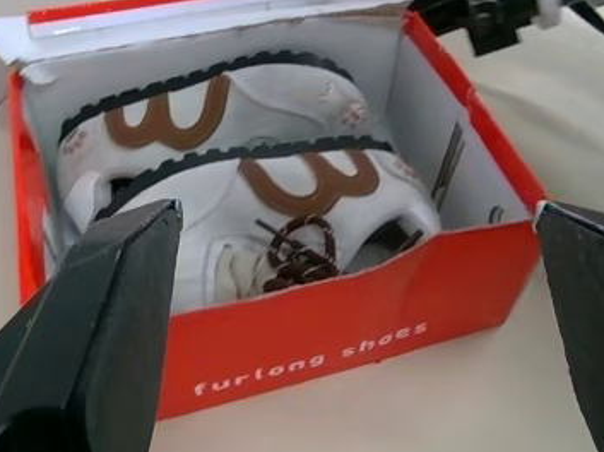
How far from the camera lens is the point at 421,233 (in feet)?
0.927

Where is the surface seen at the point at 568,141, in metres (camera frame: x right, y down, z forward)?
(0.156, -0.050, 0.388)

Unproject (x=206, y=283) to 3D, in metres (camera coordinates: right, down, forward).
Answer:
(-0.039, 0.023, 0.274)

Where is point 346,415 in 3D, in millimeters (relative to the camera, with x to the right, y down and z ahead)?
(19, 79, 286)

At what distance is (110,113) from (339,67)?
12.1 cm

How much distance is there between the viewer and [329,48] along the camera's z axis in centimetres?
34.6

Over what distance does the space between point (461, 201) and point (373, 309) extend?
8.3 centimetres

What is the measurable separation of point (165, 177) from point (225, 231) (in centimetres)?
3.7

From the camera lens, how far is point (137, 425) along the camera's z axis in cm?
7.7

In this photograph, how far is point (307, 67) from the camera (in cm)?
33.2

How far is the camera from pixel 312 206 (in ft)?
0.927

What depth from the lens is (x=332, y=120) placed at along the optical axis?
0.328 metres

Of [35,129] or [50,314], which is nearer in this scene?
[50,314]

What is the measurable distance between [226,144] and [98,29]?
0.551ft

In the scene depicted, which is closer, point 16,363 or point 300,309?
point 16,363

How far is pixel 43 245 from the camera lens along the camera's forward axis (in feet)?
0.863

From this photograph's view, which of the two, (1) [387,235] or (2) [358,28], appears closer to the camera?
(1) [387,235]

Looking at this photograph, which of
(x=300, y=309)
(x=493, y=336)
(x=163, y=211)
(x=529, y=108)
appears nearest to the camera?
(x=163, y=211)

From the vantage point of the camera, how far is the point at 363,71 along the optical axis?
358mm

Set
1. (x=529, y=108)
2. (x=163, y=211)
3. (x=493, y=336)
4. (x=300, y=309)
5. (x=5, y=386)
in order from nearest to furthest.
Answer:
(x=5, y=386)
(x=163, y=211)
(x=300, y=309)
(x=493, y=336)
(x=529, y=108)

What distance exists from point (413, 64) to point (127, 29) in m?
0.194

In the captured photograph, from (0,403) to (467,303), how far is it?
0.803ft

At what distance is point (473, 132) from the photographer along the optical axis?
0.985 ft
